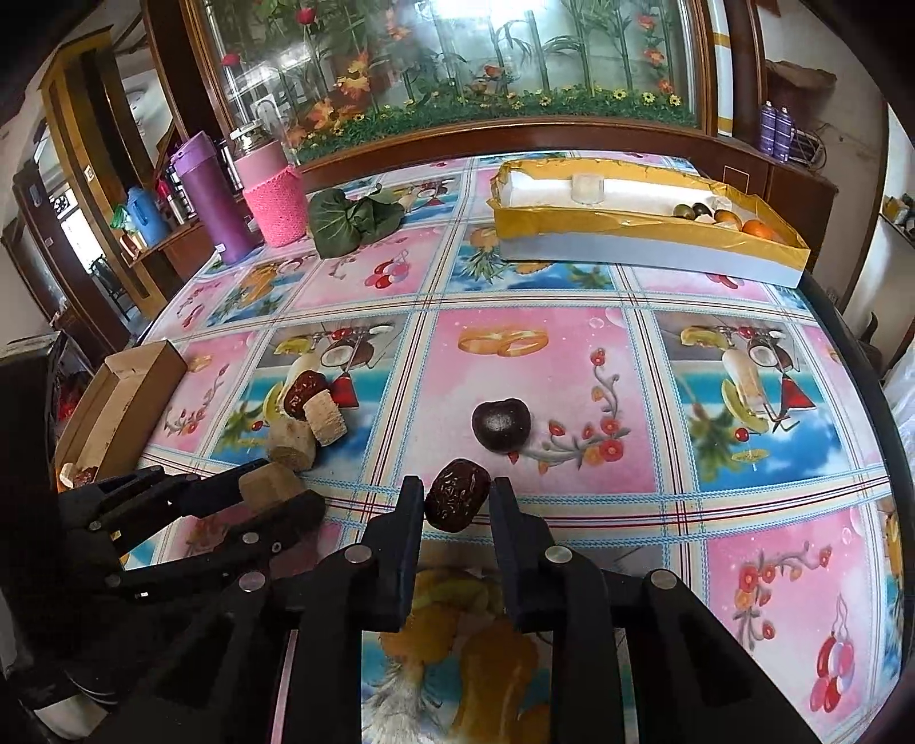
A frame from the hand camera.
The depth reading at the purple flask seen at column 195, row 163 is 31.1 centimeters.
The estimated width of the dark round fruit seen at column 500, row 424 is 2.6 centimeters.
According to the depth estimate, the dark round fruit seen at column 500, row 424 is 15.5 centimeters from the camera.
